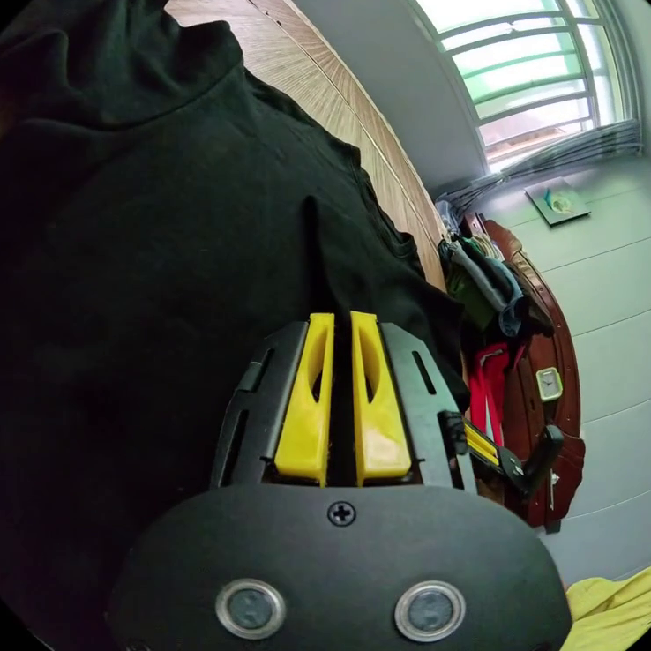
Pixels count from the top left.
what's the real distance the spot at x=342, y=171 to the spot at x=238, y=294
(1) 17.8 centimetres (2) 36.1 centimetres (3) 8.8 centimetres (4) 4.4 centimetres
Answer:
2
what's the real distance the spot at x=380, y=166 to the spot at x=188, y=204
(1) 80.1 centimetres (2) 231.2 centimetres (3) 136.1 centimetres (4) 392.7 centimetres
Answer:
1
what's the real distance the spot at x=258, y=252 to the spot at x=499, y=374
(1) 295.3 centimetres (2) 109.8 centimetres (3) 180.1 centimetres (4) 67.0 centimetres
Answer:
3
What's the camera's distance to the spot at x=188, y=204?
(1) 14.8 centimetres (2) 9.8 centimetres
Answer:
1
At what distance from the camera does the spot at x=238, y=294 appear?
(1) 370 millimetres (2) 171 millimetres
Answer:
2
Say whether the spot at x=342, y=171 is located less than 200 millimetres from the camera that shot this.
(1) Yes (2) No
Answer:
2
